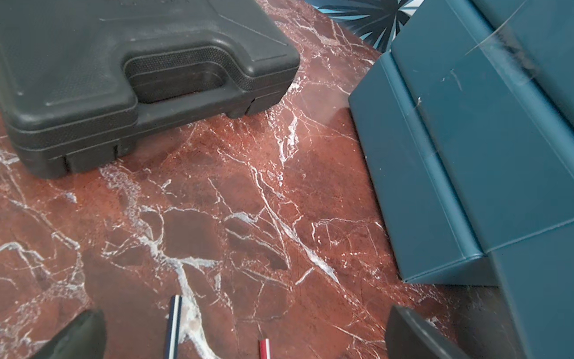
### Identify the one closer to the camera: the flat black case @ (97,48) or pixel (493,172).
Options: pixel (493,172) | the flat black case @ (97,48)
the flat black case @ (97,48)

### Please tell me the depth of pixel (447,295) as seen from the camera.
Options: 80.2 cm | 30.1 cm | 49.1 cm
30.1 cm

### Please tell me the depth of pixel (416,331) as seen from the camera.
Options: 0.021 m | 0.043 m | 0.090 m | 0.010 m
0.090 m

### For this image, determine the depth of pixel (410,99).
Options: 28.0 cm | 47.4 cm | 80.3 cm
28.0 cm

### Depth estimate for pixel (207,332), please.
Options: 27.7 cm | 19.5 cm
19.5 cm

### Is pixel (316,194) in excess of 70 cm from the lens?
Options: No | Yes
No

